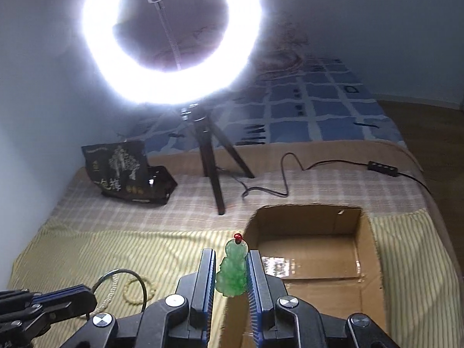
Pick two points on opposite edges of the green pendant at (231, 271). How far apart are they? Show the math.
Physical span ≈ 3.2 cm
Endpoints: (231, 297), (232, 238)
Span in the image = √((232 − 231)² + (297 − 238)²) = 59 px
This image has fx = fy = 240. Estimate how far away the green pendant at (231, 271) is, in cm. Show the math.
Depth = focal length × physical span / span in the image = 240 × 3.2 / 59 = 13.0 cm
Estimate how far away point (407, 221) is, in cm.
31.5
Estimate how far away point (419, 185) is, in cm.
36.8
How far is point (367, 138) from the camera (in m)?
0.540
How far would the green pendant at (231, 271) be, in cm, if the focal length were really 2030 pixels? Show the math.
Depth = focal length × physical span / span in the image = 2030 × 3.2 / 59 = 110.1 cm
